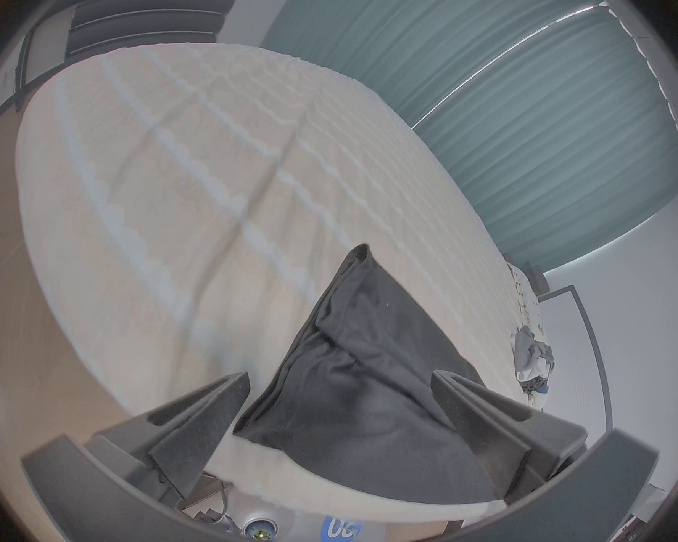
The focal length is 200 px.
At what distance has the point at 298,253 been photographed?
163 mm

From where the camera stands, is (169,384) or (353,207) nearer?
(169,384)

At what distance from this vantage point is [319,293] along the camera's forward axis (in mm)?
161

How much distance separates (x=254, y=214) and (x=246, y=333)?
0.094 metres

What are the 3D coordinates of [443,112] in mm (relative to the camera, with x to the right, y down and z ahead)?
(752, -1159, 1105)

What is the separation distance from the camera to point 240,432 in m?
0.085

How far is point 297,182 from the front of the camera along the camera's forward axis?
0.197 meters

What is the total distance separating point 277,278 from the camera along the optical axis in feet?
0.470

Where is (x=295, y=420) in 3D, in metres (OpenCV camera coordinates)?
(-0.028, 0.094, 0.105)

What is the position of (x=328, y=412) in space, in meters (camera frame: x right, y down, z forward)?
(-0.007, 0.098, 0.117)

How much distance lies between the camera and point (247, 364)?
0.107 m

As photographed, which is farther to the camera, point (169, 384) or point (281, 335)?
point (281, 335)

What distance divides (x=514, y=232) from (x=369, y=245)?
1.943 meters

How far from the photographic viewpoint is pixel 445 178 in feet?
2.662

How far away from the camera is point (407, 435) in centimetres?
14.2

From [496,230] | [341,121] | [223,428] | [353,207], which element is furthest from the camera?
[496,230]

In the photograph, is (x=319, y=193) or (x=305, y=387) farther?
(x=319, y=193)

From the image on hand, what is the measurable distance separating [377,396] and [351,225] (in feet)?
0.574

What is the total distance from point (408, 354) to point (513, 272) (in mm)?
1606

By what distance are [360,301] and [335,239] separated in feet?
0.216

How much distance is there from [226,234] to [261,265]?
0.113 ft

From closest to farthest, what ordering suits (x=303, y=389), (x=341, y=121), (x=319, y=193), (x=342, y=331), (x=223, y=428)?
(x=223, y=428), (x=303, y=389), (x=342, y=331), (x=319, y=193), (x=341, y=121)

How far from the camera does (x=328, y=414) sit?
0.385 feet
